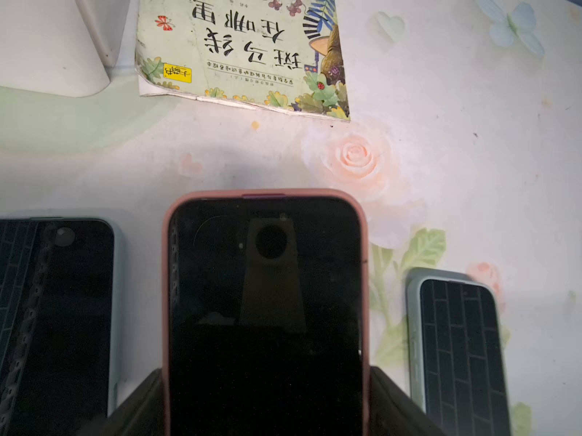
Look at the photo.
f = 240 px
Work out how far the surface at [366, 81] is from the camera's viewpoint.
A. 37.8 cm
B. 24.2 cm
C. 58.9 cm
D. 91.9 cm
B
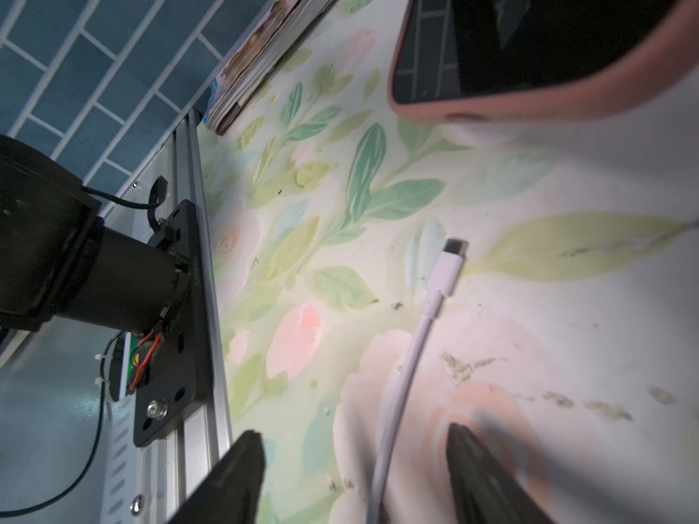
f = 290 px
Work out how far the bench at [581, 317] is from the camera's viewpoint.
A. 20.6 cm
B. 9.4 cm
B
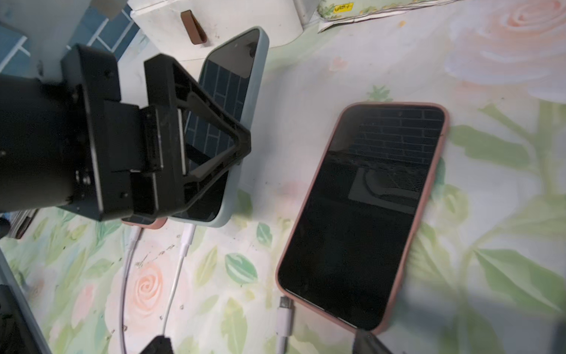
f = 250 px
Work out how far the bench at [321, 76] is from the camera's viewpoint.
A. 12.7 cm
B. 26.2 cm
C. 54.1 cm
B
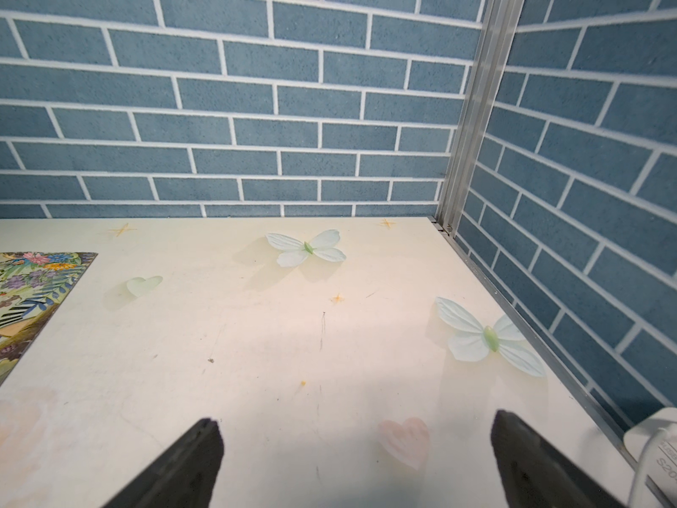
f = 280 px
Work out how far the surface at [269, 238] is from the camera's viewpoint.
A. 19.3 cm
B. 41.4 cm
B
